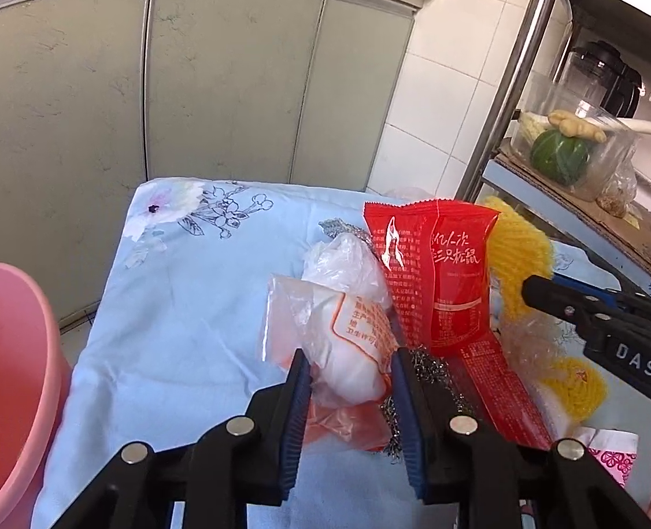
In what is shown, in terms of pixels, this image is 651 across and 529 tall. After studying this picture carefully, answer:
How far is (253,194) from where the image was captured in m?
0.32

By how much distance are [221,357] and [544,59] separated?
966mm

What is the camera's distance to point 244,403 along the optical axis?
7.46 inches

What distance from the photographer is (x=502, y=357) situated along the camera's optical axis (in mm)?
218

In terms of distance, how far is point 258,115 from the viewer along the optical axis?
74.5 cm

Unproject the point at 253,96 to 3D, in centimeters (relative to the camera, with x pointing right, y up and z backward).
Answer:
(-16.0, 36.1, -70.1)

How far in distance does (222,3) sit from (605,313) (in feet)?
2.31

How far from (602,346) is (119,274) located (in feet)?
0.94

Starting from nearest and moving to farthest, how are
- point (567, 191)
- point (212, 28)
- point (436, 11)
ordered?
point (567, 191)
point (212, 28)
point (436, 11)

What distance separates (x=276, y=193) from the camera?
32.7 cm

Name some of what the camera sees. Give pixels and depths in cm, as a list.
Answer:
- red packet (437, 277): 19.5 cm

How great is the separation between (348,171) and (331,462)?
3.427 ft

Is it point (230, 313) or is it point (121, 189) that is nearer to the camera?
point (230, 313)

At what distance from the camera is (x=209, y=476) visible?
2.39 inches

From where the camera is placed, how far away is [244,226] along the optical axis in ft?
1.00

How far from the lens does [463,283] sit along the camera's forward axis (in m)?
0.19

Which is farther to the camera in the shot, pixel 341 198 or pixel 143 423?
pixel 341 198

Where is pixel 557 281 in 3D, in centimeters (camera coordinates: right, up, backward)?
(12.9, -0.9, -16.9)
